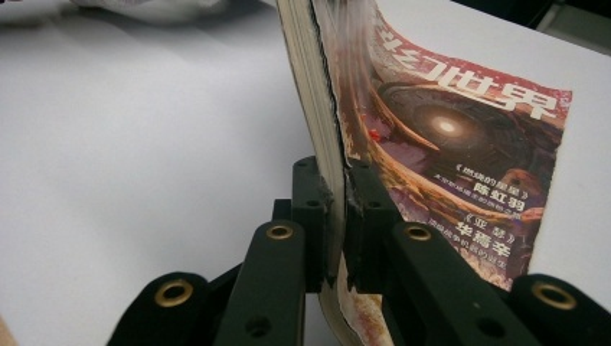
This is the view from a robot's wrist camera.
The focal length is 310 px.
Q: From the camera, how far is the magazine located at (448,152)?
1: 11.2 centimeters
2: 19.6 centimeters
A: 2
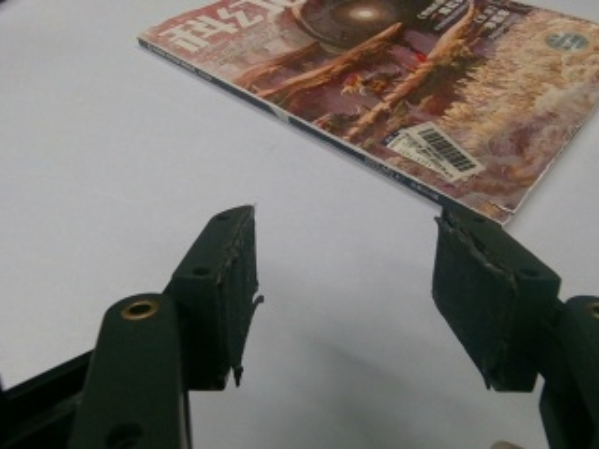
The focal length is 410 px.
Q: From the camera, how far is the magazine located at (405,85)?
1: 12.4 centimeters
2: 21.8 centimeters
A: 2
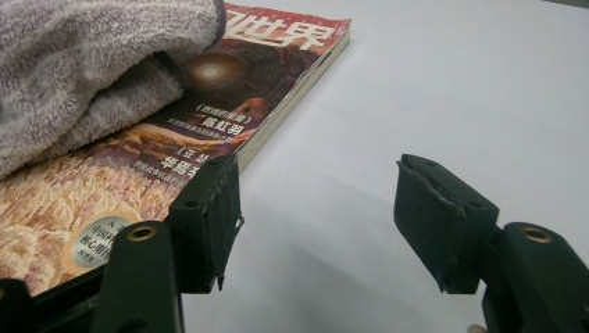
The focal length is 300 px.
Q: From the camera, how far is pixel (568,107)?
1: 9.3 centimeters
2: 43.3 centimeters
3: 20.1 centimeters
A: 3
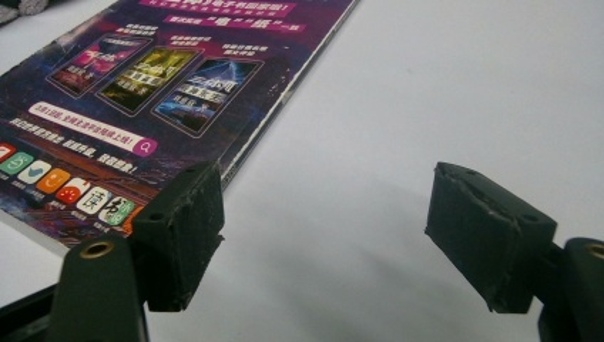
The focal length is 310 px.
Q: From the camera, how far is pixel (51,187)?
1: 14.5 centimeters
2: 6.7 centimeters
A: 1
